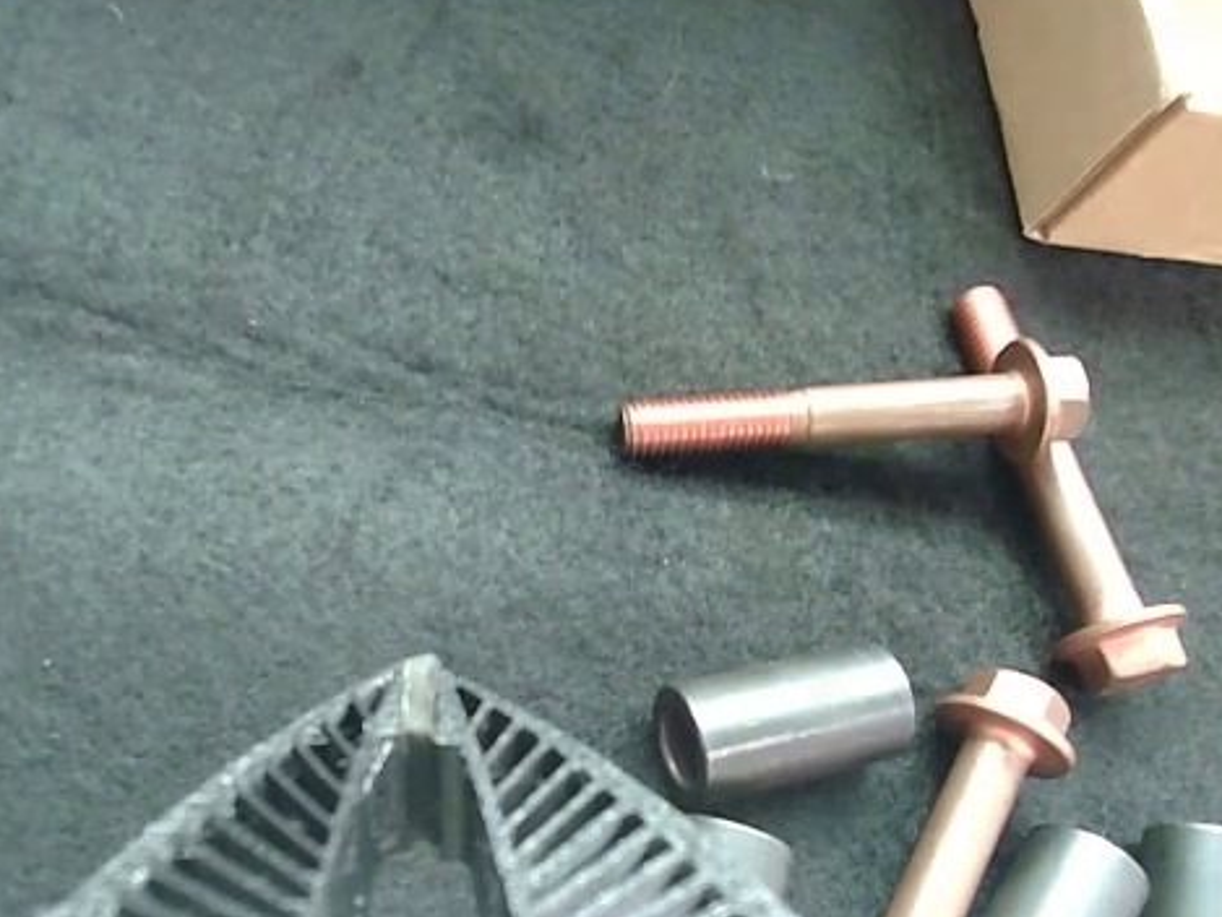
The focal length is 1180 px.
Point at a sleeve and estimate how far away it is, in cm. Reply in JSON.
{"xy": [785, 717], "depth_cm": 16.4}
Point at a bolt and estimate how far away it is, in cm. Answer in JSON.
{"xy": [970, 808], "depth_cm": 17.1}
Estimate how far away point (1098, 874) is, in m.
0.169
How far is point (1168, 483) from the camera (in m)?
0.212
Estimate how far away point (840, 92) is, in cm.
22.5
